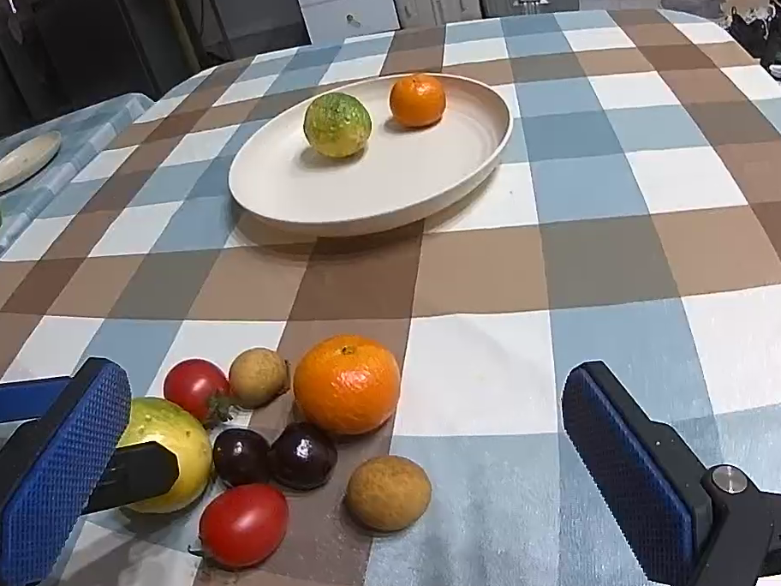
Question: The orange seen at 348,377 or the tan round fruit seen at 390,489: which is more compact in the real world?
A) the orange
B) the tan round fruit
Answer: B)

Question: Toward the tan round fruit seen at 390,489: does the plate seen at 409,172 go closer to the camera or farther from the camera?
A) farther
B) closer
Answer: B)

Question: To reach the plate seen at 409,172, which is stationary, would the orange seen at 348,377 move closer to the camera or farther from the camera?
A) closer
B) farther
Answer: B)

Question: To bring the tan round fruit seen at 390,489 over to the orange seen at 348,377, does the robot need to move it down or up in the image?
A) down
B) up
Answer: B)

